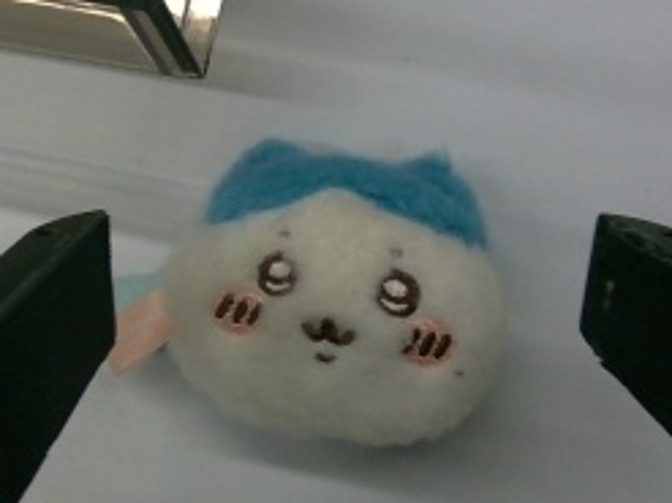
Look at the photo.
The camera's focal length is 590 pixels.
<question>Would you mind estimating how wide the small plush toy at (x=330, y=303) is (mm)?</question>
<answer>About 60 mm</answer>
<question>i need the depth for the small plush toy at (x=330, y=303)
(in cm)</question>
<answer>About 9.7 cm</answer>
